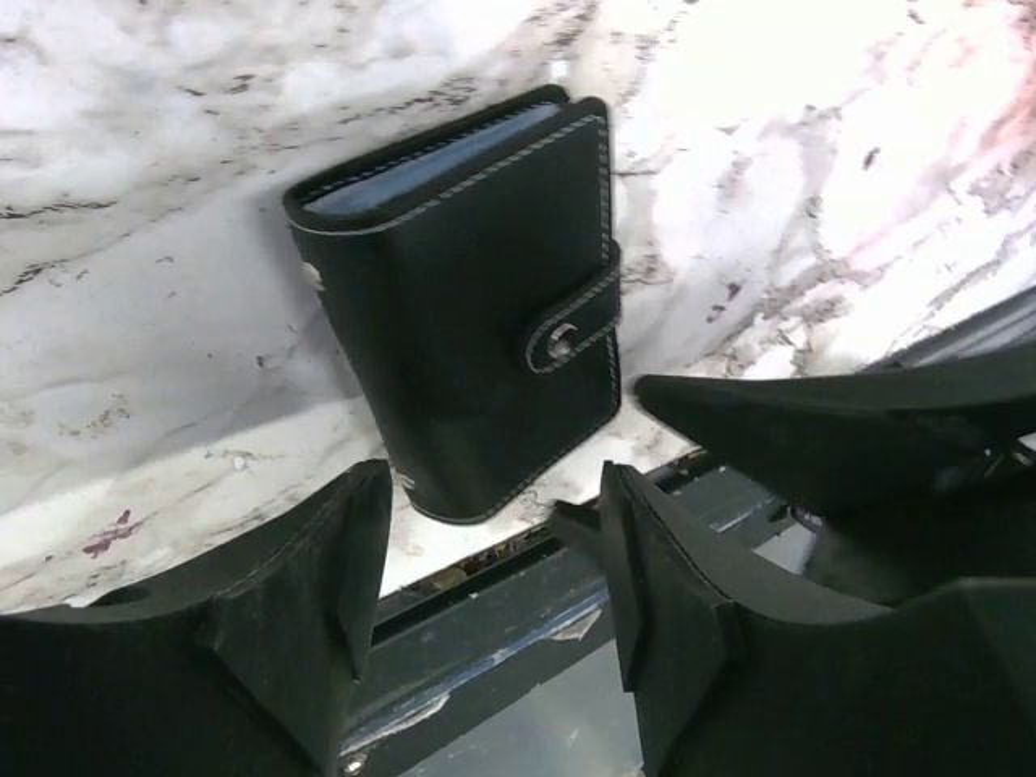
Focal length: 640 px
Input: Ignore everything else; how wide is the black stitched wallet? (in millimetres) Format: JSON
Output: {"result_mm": 72}
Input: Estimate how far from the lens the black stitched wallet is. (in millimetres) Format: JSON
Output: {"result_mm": 127}
